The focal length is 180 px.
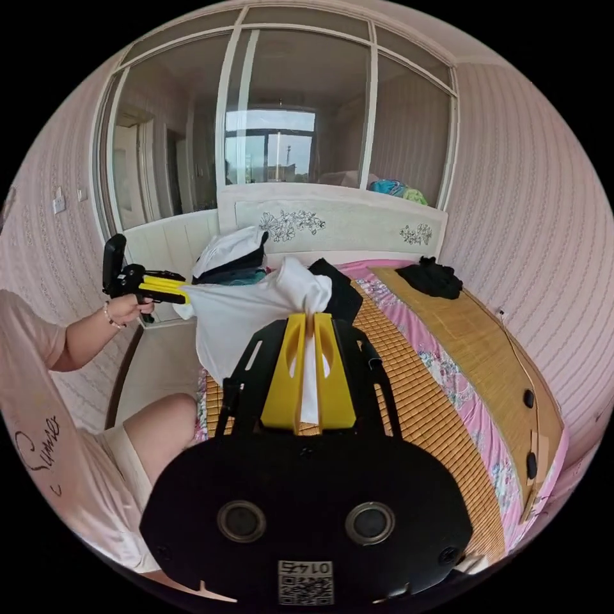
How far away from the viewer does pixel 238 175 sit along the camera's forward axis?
0.858 m

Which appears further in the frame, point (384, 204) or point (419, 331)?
point (384, 204)

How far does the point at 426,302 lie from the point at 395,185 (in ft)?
3.254

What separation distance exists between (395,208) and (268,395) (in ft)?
4.617

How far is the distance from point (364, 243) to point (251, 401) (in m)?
1.290

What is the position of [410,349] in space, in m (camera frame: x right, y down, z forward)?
(0.453, 0.158, 0.689)

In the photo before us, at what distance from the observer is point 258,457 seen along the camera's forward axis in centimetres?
4.2

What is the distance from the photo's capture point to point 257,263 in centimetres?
71.7

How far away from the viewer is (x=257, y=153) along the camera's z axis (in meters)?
0.812

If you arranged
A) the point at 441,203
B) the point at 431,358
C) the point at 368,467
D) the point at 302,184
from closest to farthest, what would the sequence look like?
the point at 368,467, the point at 431,358, the point at 302,184, the point at 441,203

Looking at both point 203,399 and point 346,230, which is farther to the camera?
point 346,230

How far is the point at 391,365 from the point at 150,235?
5.313ft

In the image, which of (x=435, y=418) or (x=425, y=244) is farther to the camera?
(x=425, y=244)

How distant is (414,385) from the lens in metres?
0.563

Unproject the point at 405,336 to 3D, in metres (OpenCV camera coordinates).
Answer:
(0.456, 0.109, 0.743)

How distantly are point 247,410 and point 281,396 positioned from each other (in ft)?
0.048

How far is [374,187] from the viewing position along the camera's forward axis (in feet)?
3.741

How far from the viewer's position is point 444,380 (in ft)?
1.869

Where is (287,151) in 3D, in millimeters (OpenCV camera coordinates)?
(-112, -1019, 861)

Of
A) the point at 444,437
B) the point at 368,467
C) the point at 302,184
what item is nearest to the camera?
the point at 368,467

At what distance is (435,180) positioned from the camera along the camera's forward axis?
3.524 feet

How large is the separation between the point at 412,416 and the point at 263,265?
81.6cm

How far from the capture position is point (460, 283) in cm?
109.6
